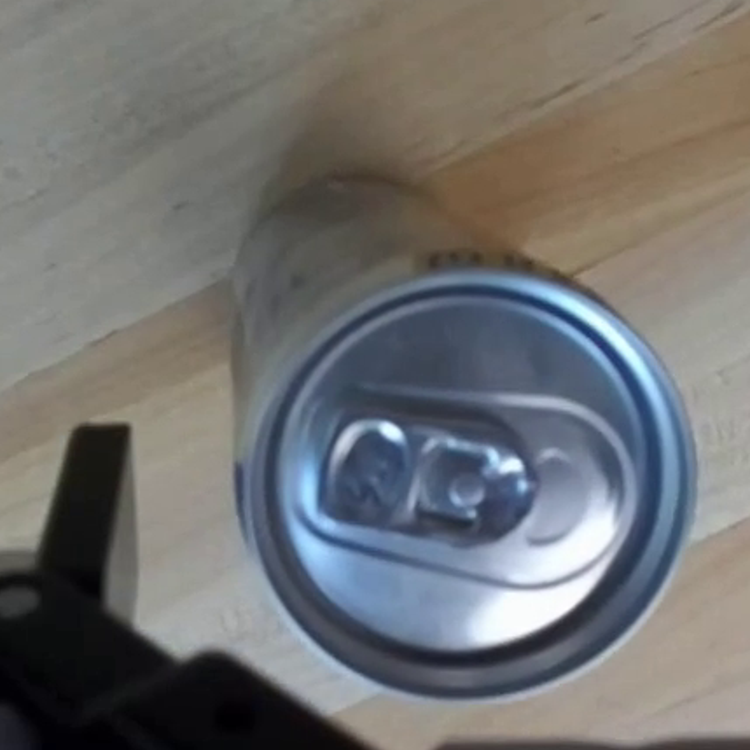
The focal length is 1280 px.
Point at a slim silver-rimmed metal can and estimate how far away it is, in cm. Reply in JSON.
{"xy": [469, 458], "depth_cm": 14.8}
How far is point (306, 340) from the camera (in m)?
0.151
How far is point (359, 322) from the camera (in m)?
0.148
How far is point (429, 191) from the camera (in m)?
0.274
